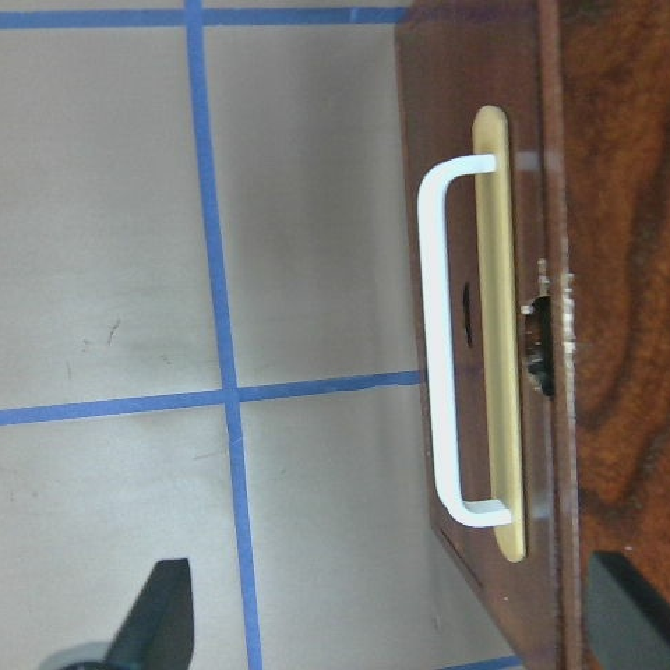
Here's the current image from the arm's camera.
The range from the camera to the handle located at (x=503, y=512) is 11.6 in.
The lateral move that lines the hand up with the handle is 2.5 in to the right.
